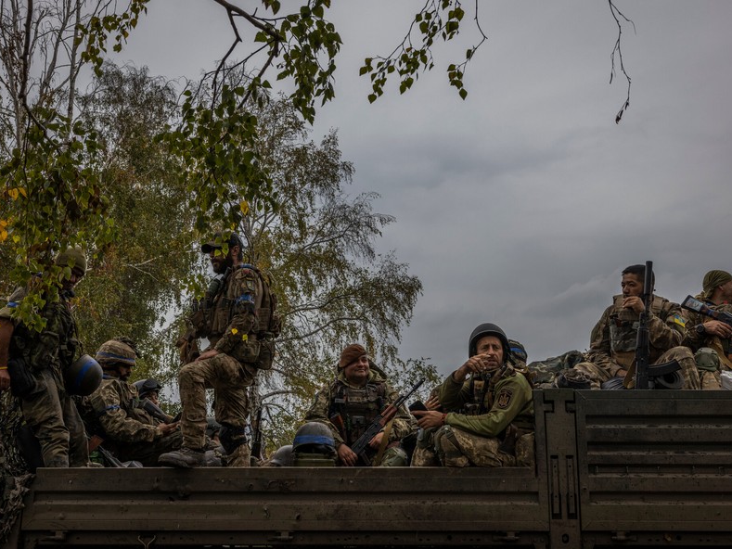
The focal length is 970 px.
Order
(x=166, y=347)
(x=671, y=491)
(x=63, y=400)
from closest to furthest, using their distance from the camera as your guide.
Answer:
(x=671, y=491) → (x=63, y=400) → (x=166, y=347)

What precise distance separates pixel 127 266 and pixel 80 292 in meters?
2.82

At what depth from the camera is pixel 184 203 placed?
22.5m

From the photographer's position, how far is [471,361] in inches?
209

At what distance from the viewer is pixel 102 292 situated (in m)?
18.5

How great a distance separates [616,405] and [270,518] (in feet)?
5.66

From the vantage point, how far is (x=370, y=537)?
451cm

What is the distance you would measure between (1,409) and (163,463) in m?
1.28

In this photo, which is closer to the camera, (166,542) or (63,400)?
(166,542)

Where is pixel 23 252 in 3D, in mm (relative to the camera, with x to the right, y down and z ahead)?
(-2089, -133, 5902)

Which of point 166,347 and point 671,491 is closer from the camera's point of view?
point 671,491

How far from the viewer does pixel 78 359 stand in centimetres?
595

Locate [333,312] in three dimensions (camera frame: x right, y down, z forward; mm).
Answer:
(-735, 851, 21878)

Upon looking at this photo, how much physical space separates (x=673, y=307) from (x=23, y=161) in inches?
180

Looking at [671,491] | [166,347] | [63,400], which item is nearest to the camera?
[671,491]

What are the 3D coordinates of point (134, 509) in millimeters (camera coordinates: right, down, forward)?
(-1100, 1120, 4605)

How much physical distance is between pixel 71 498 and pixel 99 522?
194mm

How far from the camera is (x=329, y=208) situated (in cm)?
2246

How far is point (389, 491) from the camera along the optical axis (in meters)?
4.54

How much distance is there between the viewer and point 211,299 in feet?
22.3

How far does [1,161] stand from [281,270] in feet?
20.4

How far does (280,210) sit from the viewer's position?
839 inches

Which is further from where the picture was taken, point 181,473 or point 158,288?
point 158,288
